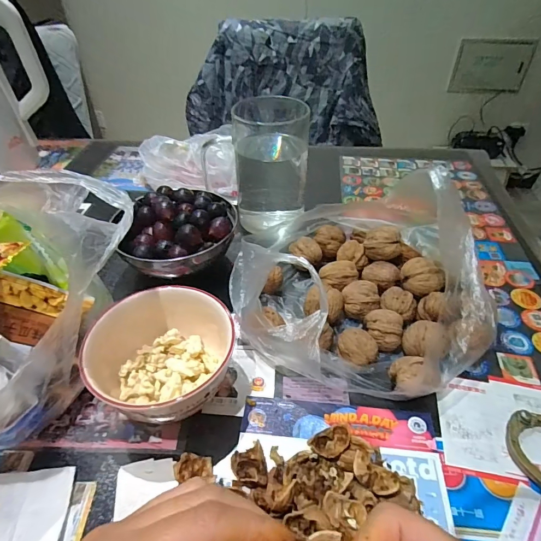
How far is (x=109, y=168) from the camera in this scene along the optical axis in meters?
0.627

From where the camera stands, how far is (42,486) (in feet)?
0.877

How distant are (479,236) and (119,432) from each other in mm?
471

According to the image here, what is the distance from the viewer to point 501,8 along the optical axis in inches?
71.76

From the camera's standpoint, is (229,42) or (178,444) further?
(229,42)

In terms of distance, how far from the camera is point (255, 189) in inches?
18.32

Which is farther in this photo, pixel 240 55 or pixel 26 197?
pixel 240 55

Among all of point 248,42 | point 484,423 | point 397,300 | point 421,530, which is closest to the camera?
point 421,530

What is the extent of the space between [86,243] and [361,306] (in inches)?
9.69

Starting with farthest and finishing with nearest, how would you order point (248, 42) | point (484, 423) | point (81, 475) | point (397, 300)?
point (248, 42), point (397, 300), point (484, 423), point (81, 475)

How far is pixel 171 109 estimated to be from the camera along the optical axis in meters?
1.938

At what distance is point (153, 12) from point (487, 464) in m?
2.012

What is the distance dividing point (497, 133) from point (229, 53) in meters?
1.457

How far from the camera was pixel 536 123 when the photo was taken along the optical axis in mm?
1989

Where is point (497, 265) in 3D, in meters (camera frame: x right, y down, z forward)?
(0.271, -0.006, 0.449)

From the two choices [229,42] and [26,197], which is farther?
[229,42]

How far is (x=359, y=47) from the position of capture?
41.69 inches

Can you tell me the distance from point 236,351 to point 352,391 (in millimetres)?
113

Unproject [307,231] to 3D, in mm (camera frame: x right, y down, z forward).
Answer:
(44, -46, 446)

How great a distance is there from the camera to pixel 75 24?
1.559m

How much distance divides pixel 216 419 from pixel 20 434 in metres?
0.137

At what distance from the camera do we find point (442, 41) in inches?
78.34

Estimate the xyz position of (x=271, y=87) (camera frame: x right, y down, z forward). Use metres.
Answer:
(0.004, -0.524, 1.072)
